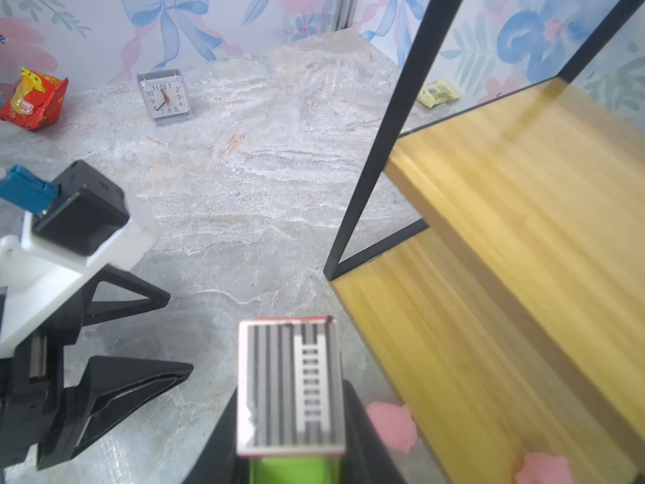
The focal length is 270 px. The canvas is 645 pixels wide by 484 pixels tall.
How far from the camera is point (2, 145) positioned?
30.9cm

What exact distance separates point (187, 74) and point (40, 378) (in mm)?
476

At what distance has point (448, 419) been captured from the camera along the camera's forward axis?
25.9 cm

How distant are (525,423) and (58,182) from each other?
39.3 centimetres

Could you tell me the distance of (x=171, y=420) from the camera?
219 mm

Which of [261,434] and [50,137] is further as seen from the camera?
[50,137]

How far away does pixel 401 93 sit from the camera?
13.4 cm

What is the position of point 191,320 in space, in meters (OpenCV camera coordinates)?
(-0.133, 0.074, 0.260)

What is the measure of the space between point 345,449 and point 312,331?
2.5 centimetres

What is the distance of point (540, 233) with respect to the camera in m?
0.154

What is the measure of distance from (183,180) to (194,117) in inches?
4.73

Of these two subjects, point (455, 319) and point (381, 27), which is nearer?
point (455, 319)

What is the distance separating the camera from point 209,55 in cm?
52.2

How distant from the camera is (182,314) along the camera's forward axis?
260mm

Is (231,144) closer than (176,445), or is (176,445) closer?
(176,445)

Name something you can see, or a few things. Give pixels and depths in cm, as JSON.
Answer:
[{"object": "clock", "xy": [165, 96], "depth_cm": 35.7}, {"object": "red-green car", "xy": [290, 386], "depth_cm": 6.5}]

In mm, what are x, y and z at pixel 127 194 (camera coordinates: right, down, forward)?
(-108, -25, 139)

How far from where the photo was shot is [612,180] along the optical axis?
190 millimetres
